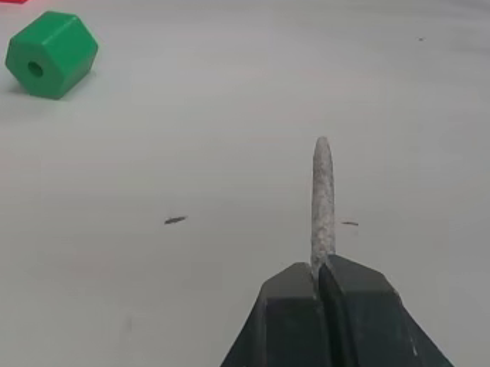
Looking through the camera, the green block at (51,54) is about 24 centimeters away.
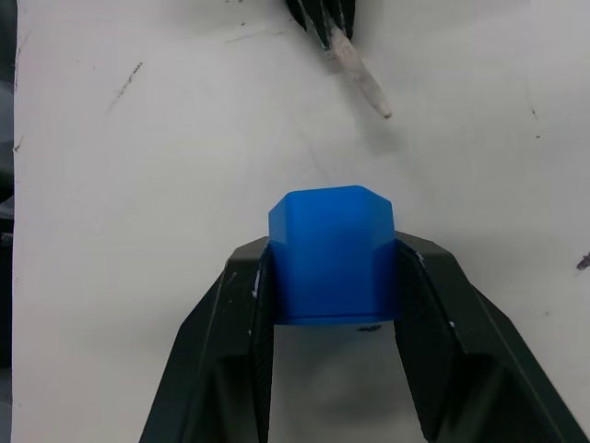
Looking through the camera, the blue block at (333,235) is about 8 centimeters away.
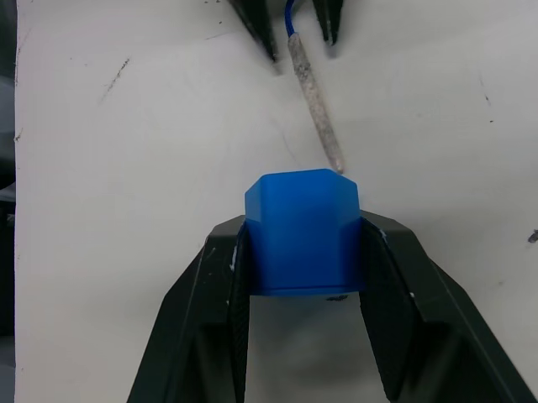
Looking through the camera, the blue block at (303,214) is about 8 centimeters away.
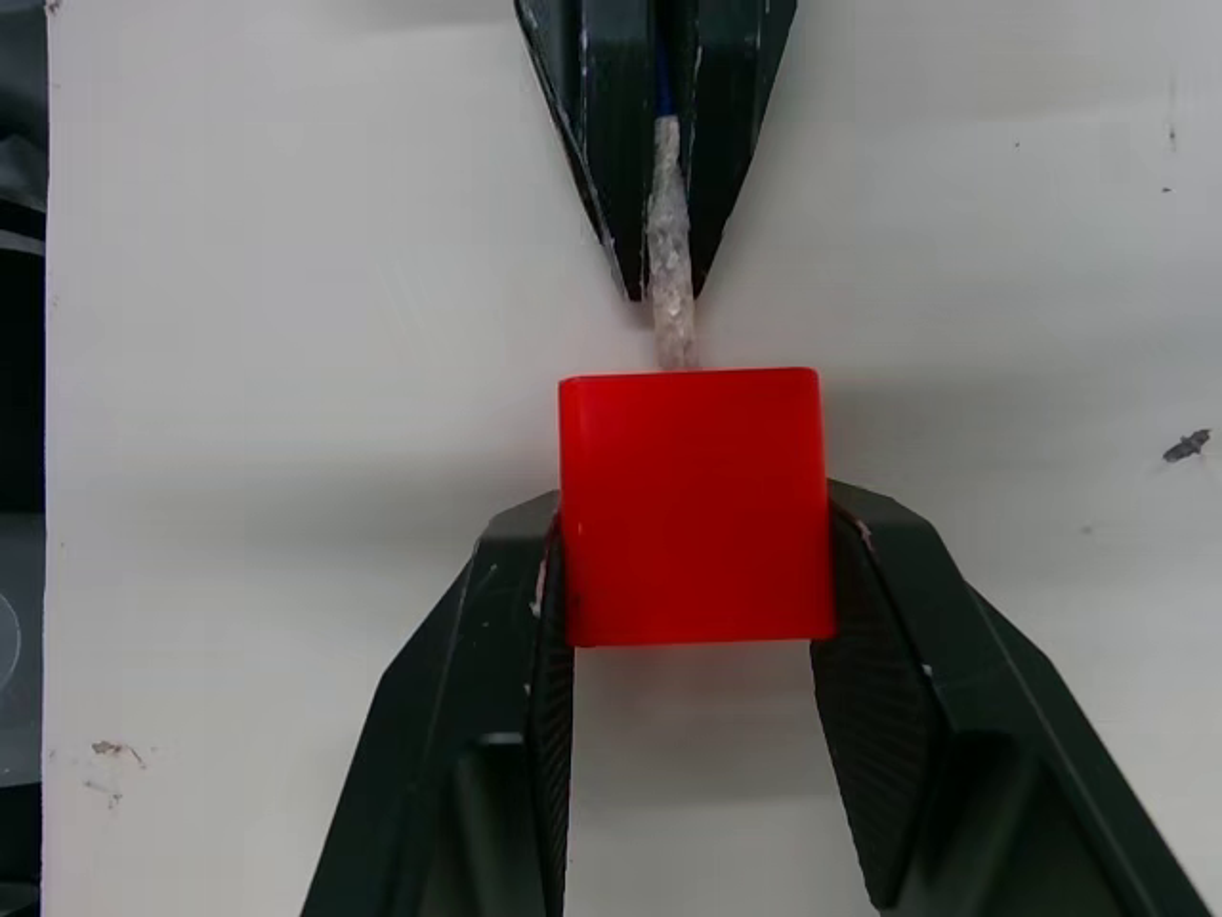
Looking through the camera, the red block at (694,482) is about 8 centimeters away.
